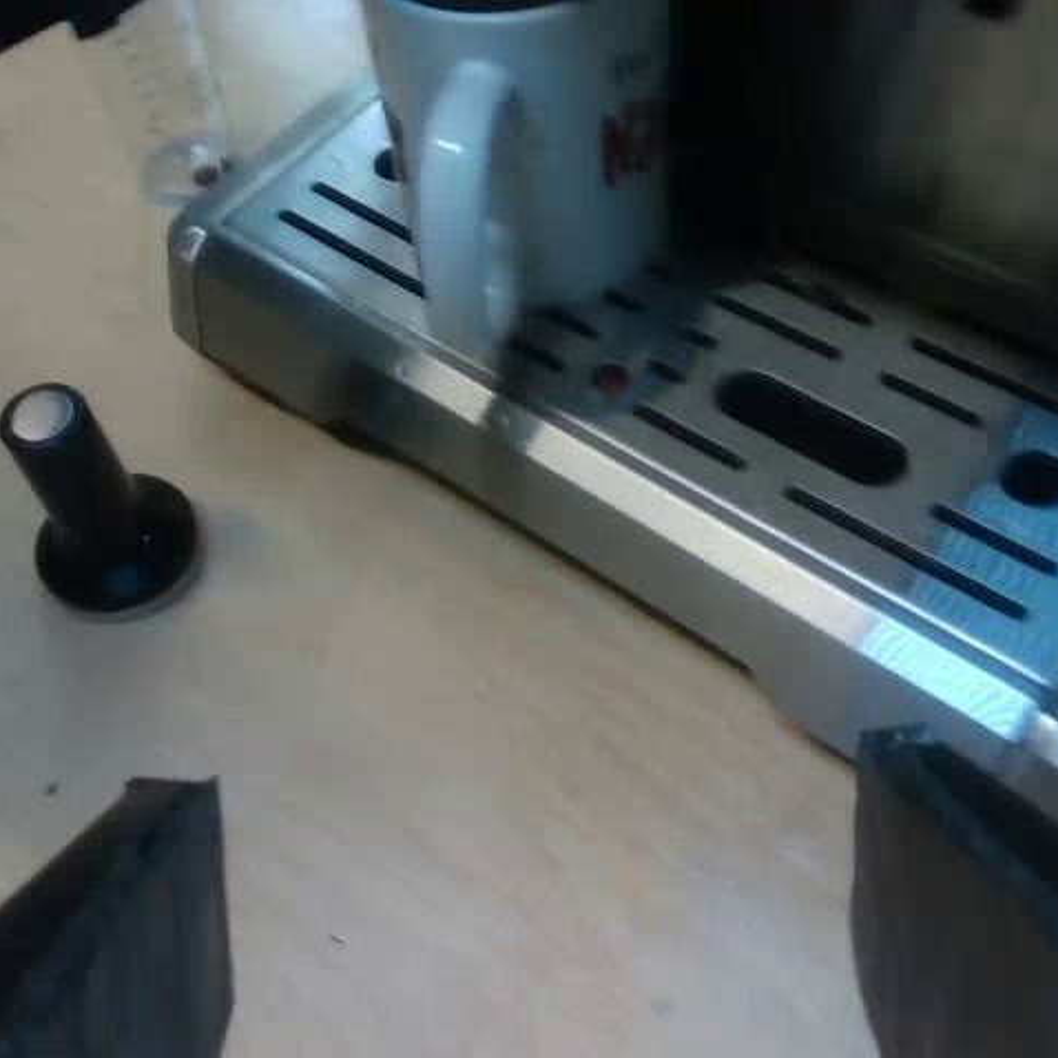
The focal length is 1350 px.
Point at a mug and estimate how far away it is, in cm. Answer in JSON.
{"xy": [523, 100], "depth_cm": 33.8}
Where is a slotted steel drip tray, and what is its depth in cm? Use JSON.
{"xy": [921, 525], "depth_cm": 34.4}
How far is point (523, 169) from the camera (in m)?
0.354
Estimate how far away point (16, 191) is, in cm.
53.8
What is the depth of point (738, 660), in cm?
39.0
